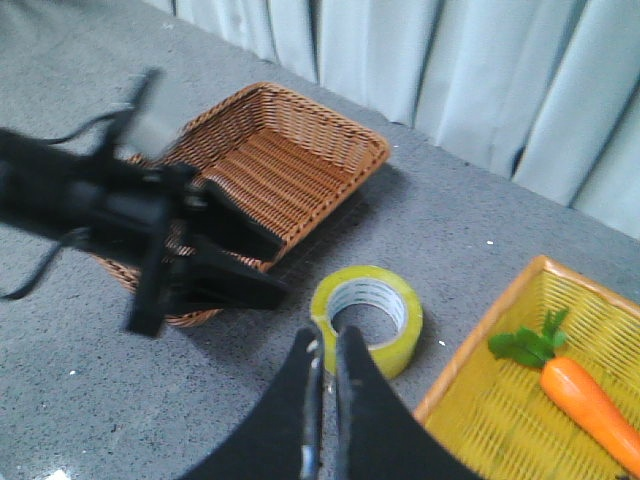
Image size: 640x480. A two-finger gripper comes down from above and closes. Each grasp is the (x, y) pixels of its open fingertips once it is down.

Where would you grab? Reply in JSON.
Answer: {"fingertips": [[385, 318], [428, 325]]}

